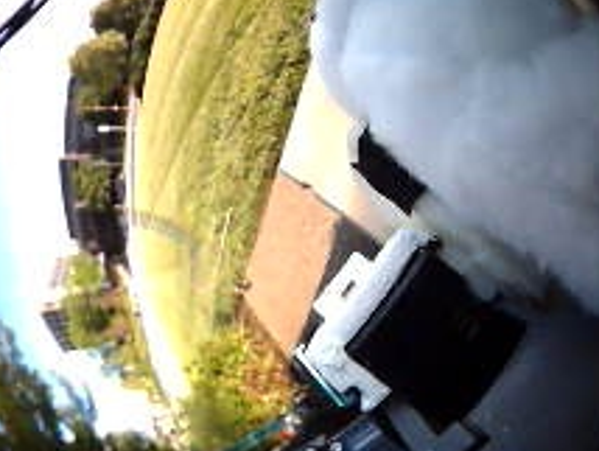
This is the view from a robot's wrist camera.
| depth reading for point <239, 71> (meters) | 1.7 |
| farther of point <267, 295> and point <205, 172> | point <205, 172> |
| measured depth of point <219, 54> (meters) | 2.0 |
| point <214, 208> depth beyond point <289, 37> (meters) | 1.1 |
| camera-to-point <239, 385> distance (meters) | 1.5 |
